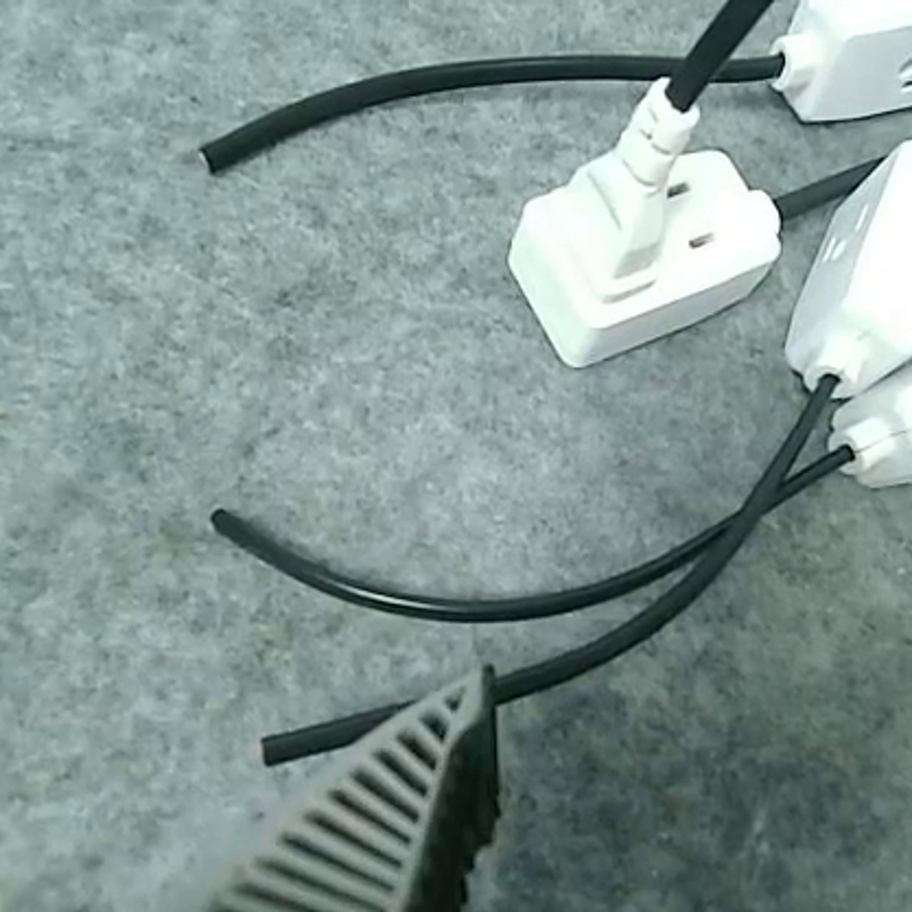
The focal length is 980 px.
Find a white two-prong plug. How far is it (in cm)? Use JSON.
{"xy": [655, 239], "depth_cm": 17.5}
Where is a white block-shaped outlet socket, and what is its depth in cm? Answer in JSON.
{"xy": [862, 55], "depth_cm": 22.1}
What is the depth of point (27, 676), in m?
0.158
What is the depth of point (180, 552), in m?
0.169
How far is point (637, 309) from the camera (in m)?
0.186
